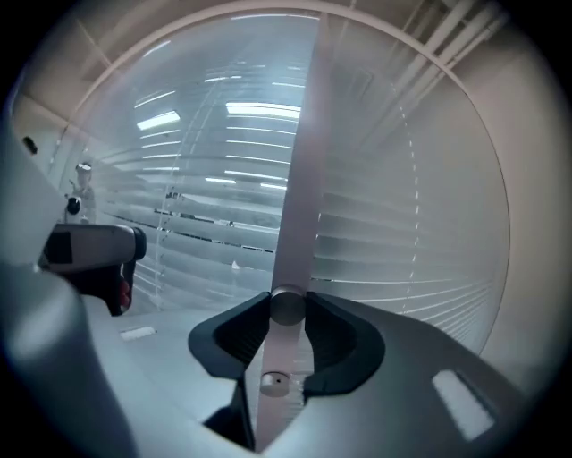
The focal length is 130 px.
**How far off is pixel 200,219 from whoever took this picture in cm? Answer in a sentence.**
I'd say 16.8 cm.

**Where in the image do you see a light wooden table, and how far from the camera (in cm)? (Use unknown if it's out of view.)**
unknown

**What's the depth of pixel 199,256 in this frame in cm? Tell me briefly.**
16.6 cm or so.

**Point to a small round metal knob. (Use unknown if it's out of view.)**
287,306

